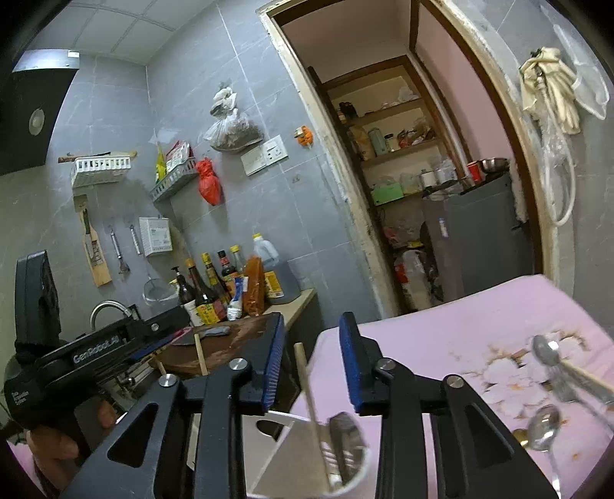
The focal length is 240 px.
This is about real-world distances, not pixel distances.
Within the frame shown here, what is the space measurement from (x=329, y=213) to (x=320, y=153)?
200 mm

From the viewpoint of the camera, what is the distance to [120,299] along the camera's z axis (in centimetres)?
63.2

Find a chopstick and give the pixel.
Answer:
(307,383)

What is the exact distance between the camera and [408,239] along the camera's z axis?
177.2cm

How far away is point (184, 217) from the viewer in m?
0.951

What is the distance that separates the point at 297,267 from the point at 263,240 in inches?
6.19

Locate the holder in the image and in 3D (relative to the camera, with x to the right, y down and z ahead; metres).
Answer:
(291, 453), at (-0.013, 0.142, 0.129)

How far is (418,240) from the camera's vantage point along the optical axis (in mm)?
1722

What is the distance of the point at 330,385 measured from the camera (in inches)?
12.72

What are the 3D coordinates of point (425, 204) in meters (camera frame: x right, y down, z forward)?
(0.683, -0.322, 1.236)

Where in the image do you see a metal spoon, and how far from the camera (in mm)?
[346, 438], 102 mm

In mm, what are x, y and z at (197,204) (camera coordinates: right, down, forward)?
(-476, -232, 910)

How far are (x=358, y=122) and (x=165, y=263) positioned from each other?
180.9 centimetres

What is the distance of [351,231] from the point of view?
2.458 ft

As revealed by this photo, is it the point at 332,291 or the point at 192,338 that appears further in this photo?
the point at 332,291

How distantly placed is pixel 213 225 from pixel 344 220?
1.727 feet

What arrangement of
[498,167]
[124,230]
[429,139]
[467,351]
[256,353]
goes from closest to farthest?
[256,353], [467,351], [124,230], [498,167], [429,139]

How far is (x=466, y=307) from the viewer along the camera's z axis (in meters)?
0.349

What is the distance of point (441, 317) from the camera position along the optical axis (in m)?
0.362

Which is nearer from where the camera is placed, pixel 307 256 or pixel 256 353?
pixel 256 353
